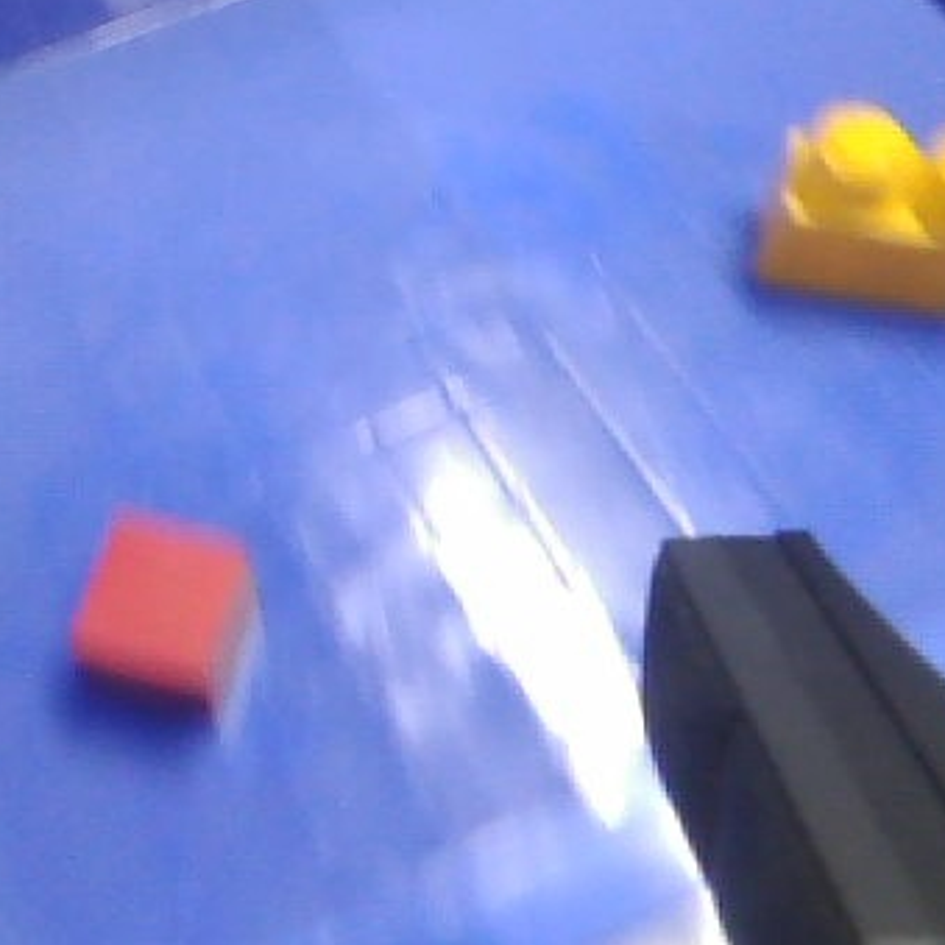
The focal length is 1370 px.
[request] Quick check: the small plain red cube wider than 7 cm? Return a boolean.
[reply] false
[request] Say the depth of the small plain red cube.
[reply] That's 32.1 cm.
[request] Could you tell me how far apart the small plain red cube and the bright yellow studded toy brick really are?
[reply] Looks like 22.0 cm.
